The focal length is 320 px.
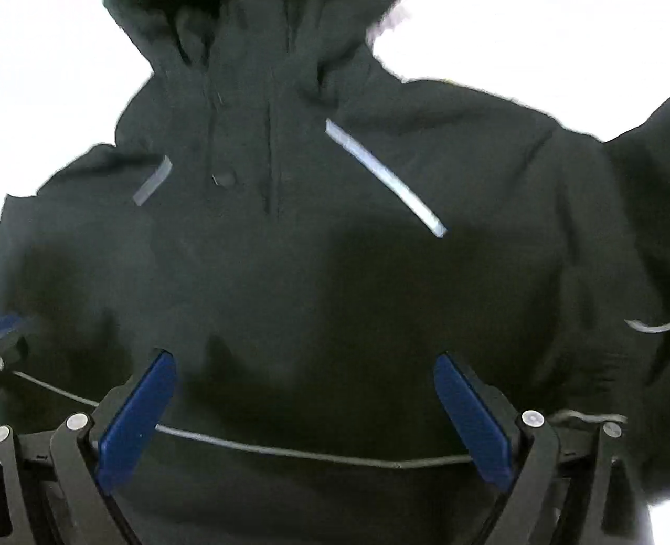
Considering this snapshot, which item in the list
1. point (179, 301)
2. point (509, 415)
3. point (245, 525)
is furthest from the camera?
point (179, 301)

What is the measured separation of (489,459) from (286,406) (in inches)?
4.17

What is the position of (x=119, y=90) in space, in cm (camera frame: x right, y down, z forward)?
(-25.3, -21.7, 27.7)

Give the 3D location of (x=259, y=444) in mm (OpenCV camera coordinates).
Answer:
(-36, 86, 142)

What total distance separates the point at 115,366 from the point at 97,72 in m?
0.401

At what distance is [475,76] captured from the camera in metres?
0.239

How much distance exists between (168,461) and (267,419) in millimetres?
63

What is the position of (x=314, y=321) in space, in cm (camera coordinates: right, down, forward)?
(-1.1, 2.6, 16.8)

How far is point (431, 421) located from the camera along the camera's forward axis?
144 mm

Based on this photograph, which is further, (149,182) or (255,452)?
(149,182)

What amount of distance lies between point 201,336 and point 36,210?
0.686 ft

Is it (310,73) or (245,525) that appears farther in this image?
(310,73)

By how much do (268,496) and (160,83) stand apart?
1.079 ft

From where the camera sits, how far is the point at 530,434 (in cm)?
6.6

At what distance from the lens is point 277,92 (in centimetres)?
22.3

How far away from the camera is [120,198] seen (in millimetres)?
202

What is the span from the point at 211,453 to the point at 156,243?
0.440 ft

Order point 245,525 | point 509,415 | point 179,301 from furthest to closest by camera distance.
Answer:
point 179,301 → point 245,525 → point 509,415

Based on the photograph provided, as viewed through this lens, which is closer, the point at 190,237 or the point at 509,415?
the point at 509,415

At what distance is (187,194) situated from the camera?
20.4 cm

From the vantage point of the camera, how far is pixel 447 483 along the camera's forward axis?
129 mm

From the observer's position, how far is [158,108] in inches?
8.88

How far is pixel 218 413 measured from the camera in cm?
14.9
